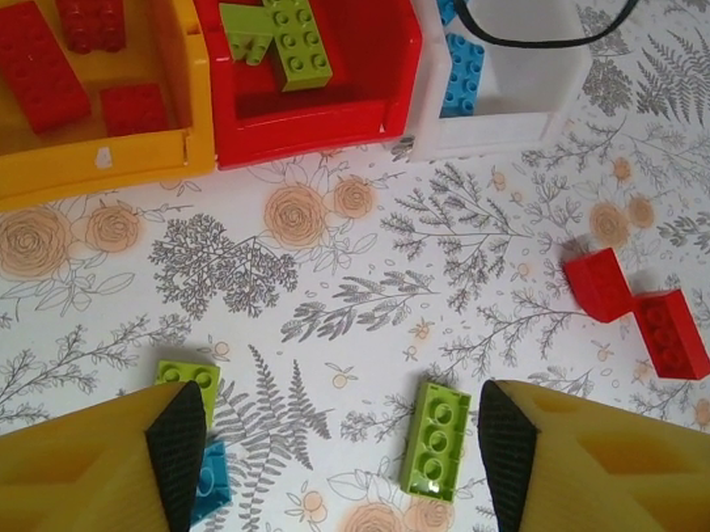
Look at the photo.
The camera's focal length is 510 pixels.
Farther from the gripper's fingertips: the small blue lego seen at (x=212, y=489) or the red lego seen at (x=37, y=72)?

The red lego.

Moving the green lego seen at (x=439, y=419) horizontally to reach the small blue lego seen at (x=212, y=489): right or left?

Left.

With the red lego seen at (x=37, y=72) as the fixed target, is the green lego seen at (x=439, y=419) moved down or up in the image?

Up.

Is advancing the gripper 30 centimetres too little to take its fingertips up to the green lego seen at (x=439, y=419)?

No.

